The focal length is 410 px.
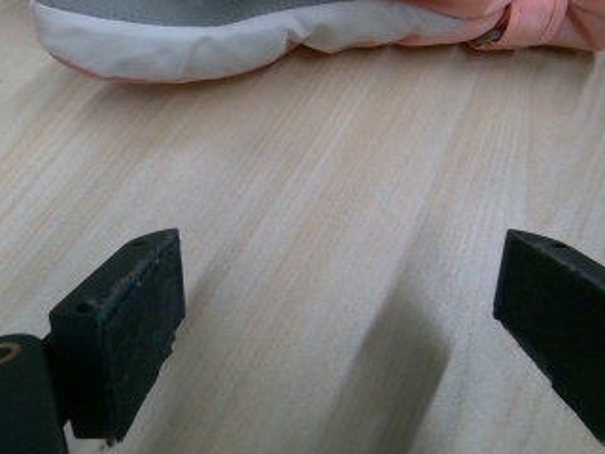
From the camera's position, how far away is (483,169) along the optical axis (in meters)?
0.14

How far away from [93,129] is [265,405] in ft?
0.31

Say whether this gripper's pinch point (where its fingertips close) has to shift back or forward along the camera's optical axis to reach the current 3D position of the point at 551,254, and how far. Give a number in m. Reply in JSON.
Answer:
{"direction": "back", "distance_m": 0.038}

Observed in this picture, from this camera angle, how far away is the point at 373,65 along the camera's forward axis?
14.9cm

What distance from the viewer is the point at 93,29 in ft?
0.34

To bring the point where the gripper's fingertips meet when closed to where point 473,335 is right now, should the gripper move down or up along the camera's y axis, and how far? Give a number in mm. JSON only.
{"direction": "down", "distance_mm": 24}

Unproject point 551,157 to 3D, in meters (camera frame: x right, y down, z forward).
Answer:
(0.088, -0.024, 0.144)

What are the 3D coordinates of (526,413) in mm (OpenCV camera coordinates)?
(60, 50, 109)

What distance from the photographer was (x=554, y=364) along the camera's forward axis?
0.07 meters

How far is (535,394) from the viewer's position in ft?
0.37

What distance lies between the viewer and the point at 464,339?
0.12 m

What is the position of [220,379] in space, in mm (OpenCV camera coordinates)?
(-21, 38, 102)

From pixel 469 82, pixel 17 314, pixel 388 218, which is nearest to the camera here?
pixel 17 314

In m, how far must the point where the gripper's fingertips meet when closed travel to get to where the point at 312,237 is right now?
0.01

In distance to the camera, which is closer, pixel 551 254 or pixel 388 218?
pixel 551 254

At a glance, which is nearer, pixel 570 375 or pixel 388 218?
pixel 570 375

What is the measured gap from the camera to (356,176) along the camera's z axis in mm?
130

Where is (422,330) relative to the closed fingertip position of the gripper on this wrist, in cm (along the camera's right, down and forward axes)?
(2.3, 2.2, 0.2)

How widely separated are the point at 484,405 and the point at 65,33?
0.14 metres

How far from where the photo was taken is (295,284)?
11.4 centimetres

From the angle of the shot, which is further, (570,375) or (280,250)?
(280,250)

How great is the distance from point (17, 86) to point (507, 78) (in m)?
0.17

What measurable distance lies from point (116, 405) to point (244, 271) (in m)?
0.05

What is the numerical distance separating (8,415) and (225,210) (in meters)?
0.08

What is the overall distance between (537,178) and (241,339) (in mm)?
112

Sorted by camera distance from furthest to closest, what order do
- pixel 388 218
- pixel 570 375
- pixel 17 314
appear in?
pixel 388 218 > pixel 17 314 > pixel 570 375

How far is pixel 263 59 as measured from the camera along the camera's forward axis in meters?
0.12
